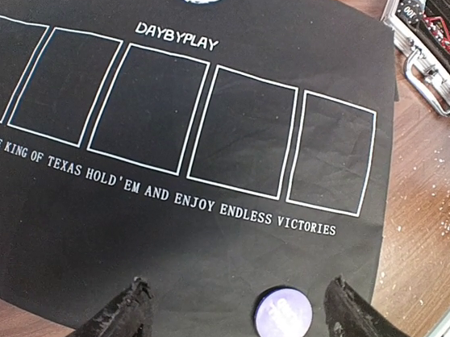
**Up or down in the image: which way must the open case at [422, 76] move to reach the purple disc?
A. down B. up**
A. down

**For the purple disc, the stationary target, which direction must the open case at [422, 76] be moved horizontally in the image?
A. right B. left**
B. left

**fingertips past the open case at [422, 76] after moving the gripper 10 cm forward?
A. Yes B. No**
B. No

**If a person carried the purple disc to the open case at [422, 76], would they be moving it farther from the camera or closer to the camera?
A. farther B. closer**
A. farther

